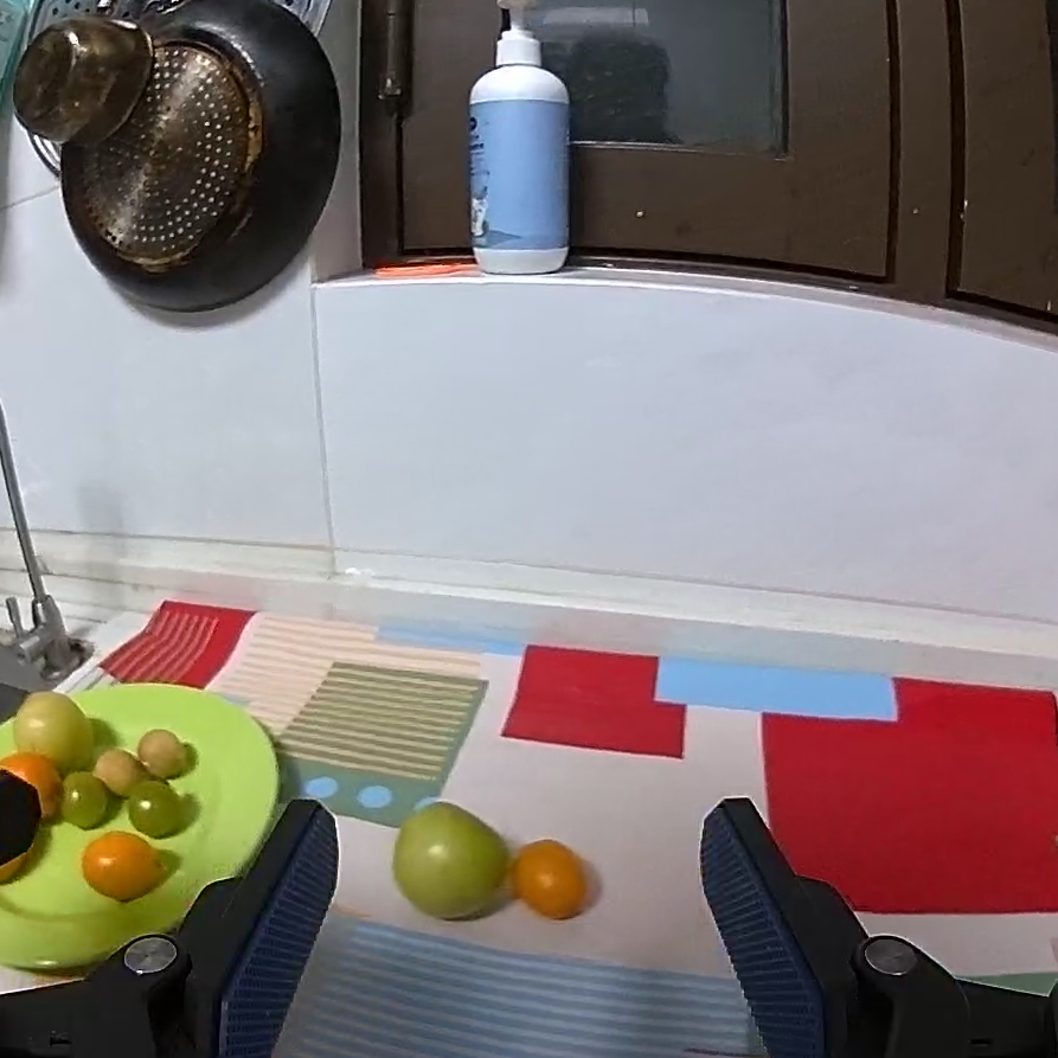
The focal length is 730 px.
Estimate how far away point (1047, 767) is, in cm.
36.6
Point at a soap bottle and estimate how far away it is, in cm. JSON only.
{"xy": [521, 155], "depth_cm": 37.0}
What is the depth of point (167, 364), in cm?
47.2
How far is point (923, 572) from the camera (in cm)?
42.9
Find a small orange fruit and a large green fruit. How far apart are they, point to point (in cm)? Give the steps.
Small orange fruit: pixel (547, 878), depth ≈ 29.7 cm
Large green fruit: pixel (450, 857), depth ≈ 28.5 cm
Offset across the image ≈ 4.2 cm
Depth offset = 29.7 − 28.5 = 1.2 cm
Distance = √(offset across the image² + depth offset²) = √(4.2² + 1.2²) = 4.4 cm
